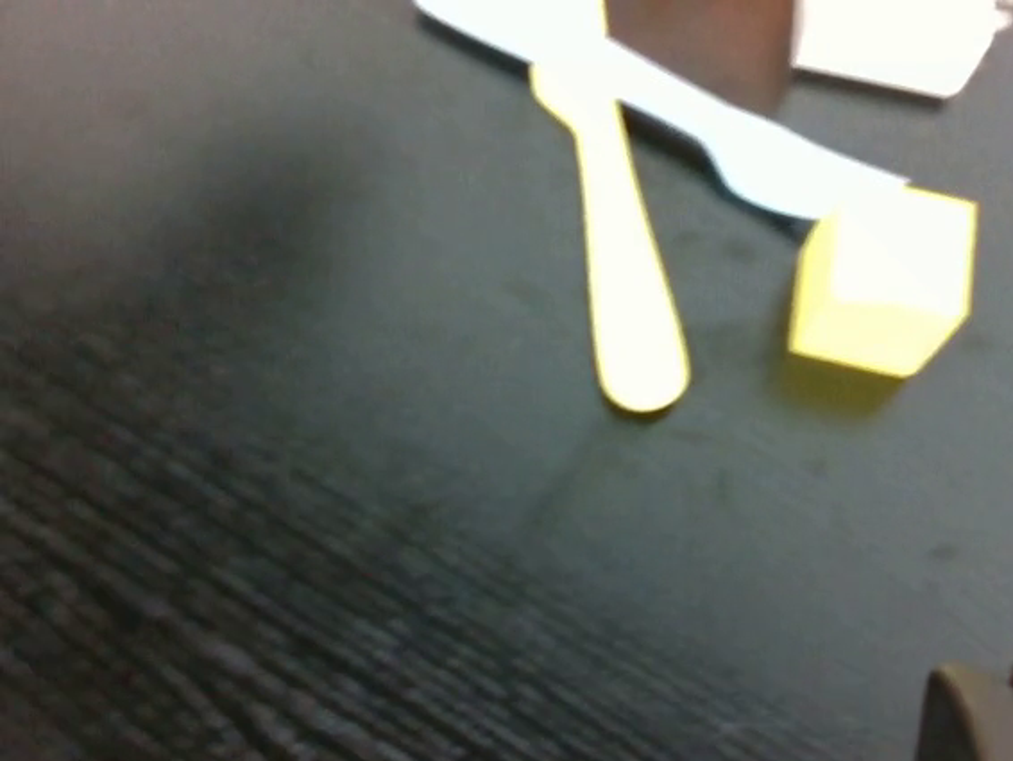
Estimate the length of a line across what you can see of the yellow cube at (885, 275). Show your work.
Physical size ≈ 5.1 cm
Edges: (872, 372), (898, 191)
Size in pixels = √((898 - 872)² + (372 - 191)²) = 183 px
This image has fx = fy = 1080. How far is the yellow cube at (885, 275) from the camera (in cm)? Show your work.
Distance = focal length × physical size / size in pixels = 1080 × 5.1 / 183 = 30.1 cm
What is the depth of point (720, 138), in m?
0.337
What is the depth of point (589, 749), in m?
0.267
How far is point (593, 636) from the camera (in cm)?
27.7
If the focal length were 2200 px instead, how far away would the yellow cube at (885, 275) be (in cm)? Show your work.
Distance = focal length × physical size / size in pixels = 2200 × 5.1 / 183 = 61.3 cm
